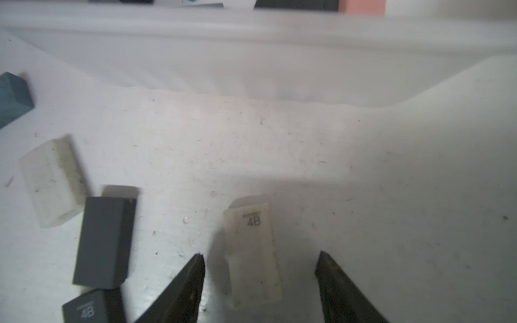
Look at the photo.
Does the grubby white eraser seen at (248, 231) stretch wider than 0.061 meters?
no
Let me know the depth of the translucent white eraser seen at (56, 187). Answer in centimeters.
11 centimeters
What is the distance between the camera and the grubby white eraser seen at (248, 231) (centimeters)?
10 centimeters
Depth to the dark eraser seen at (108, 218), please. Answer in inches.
4 inches
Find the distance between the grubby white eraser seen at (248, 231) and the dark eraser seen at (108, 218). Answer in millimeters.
79 millimeters
